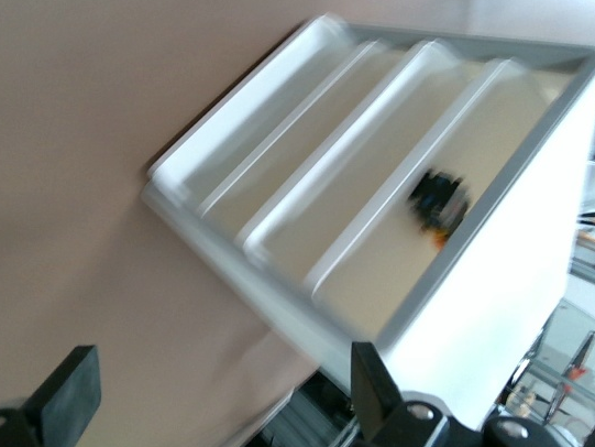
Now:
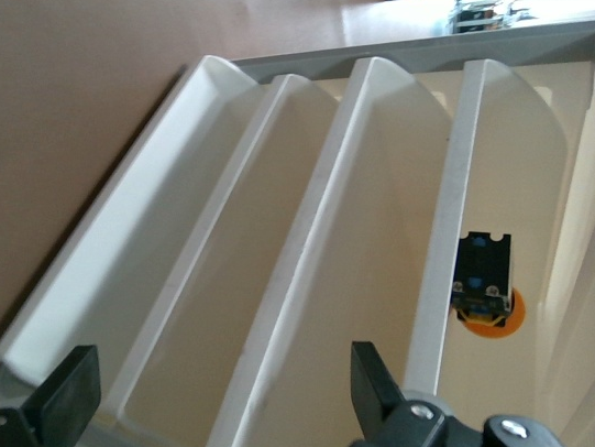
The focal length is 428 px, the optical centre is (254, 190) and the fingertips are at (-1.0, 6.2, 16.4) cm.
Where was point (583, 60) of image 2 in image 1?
[577, 74]
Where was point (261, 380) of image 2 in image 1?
[277, 215]
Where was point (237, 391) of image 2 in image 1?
[260, 213]
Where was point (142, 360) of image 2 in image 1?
[223, 191]
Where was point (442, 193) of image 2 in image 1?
[418, 144]
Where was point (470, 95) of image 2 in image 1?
[482, 83]
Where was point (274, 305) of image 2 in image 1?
[294, 181]
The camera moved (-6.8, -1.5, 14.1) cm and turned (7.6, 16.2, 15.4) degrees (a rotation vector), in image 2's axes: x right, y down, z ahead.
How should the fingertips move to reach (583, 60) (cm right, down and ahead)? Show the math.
In image 1: (577, 74)
Lens distortion: small
Without the rotation = (577, 74) rotated by (-7.6, -16.2, -15.4) degrees = (384, 91)
Shift in x = 384 − 583 = -199 px
Pixels from centre = 384 − 254 = 130 px
Depth = (focal length × move right − pixels from centre × move ahead) ÷ shift = (428 × (-6.8) − 130 × 14.1) ÷ (-199) = (-2910.4 − 1833) ÷ (-199) = -4743.4 ÷ (-199) = 23.8 cm
Right of the camera ≈ 18.5 cm
Down from the camera ≈ -7.4 cm
Offset = (right, down, depth) − fingertips = (18.5, -7.4, 23.8) − (-1.0, 6.2, 16.4) = (19.5, -13.6, 7.4) cm
Between the fingers? no
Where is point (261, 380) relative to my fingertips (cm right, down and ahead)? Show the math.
In image 1: (277, 215)
Lens distortion: small
Without the rotation = (277, 215) rotated by (-7.6, -16.2, -15.4) degrees = (169, 283)
Shift in y = 283 − 380 = -97 px
Pixels from centre = 283 − 190 = 93 px
Depth = (focal length × move down − pixels from centre × move ahead) ÷ shift = (428 × (-1.5) − 93 × 14.1) ÷ (-97) = (-642 − 1311.3) ÷ (-97) = -1953.3 ÷ (-97) = 20.1 cm
Right of the camera = (x − centre x) × depth ÷ focal length = (261 − 254) × 20.1 ÷ 428 = 0.3 cm
Down from the camera = (y − centre y) × depth ÷ focal length = (380 − 190) × 20.1 ÷ 428 = 8.9 cm
Offset = (right, down, depth) − fingertips = (0.3, 8.9, 20.1) − (-1.0, 6.2, 16.4) = (1.3, 2.7, 3.7) cm
Between the fingers? no
